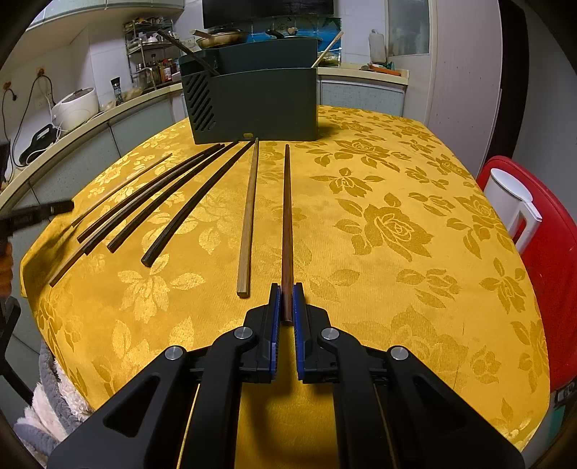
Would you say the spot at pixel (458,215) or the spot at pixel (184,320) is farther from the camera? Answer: The spot at pixel (458,215)
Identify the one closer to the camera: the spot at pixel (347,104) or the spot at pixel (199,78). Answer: The spot at pixel (199,78)
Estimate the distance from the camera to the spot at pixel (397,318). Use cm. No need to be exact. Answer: 11 centimeters
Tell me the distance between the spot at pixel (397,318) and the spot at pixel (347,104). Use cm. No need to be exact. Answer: 99 centimeters
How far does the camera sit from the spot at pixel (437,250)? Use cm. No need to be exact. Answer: 15 centimeters
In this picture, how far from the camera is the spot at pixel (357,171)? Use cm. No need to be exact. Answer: 24 centimeters
